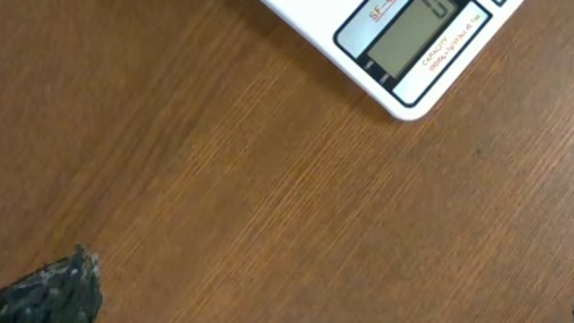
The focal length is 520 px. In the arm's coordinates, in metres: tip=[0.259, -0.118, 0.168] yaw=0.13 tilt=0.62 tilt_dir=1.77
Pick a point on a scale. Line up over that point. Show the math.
Scale: pixel (399, 5)
Where the gripper would land: (360, 229)
Gap right in the picture ≈ 0.020 m
Gap up in the picture ≈ 0.116 m
Picture right, in the arm's axes = (cos(yaw), sin(yaw)) = (cos(0.13), sin(0.13)) = (0.992, 0.130)
Picture up, in the arm's axes = (-sin(yaw), cos(yaw)) = (-0.130, 0.992)
Move = gap right × picture right + gap up × picture up = 0.020 × (0.992, 0.130) + 0.116 × (-0.130, 0.992) = (0.005, 0.118) m
Target = tip + move = (0.259, -0.118) + (0.005, 0.118) = (0.264, 0.000) m
Length of the move = √(0.005² + 0.118²) = 0.118 m
Lined up to begin with (within 0.02 m)? 0.118 ≥ 0.02, so no
